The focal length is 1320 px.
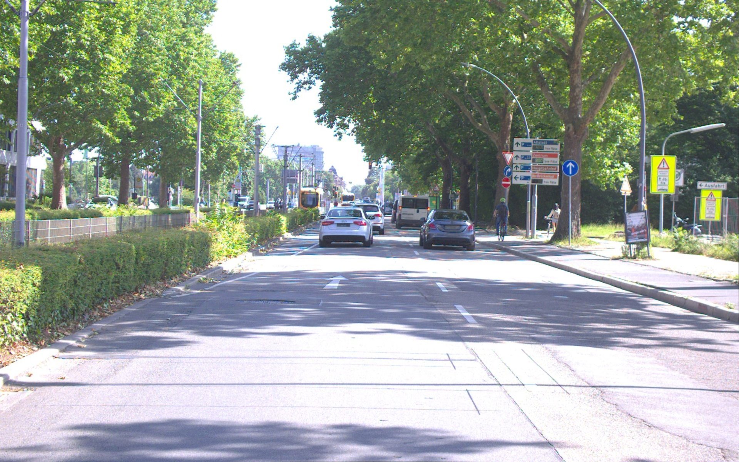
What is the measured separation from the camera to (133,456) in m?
7.66

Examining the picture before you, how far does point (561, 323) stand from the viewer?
16968mm

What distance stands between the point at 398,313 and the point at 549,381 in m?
6.06

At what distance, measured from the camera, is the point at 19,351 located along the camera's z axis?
11902 mm

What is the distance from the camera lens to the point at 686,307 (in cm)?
2113

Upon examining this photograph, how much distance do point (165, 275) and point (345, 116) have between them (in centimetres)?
5853

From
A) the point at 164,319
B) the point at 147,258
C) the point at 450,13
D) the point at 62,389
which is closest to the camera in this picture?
the point at 62,389

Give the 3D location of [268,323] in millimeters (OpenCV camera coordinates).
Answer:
(-1145, 1126, 15354)

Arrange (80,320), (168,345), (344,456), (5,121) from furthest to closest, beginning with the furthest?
(5,121) → (80,320) → (168,345) → (344,456)

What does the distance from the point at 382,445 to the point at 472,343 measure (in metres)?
5.87

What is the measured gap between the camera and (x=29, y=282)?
40.2ft

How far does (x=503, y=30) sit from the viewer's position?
1914 inches

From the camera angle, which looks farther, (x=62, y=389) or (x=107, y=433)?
(x=62, y=389)

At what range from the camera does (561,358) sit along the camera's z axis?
12.9 m

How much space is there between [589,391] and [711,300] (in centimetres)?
1166

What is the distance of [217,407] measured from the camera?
31.0ft

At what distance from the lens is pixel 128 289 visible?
1802cm

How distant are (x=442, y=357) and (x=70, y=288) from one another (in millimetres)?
4090

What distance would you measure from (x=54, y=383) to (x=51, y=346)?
205 cm

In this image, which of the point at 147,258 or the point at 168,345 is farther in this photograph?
the point at 147,258

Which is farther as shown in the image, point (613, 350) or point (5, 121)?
point (5, 121)

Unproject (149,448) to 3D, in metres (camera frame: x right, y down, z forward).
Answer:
(-1.29, 1.31, 7.85)

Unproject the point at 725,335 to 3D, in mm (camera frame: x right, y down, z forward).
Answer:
(4498, 1355, 16551)
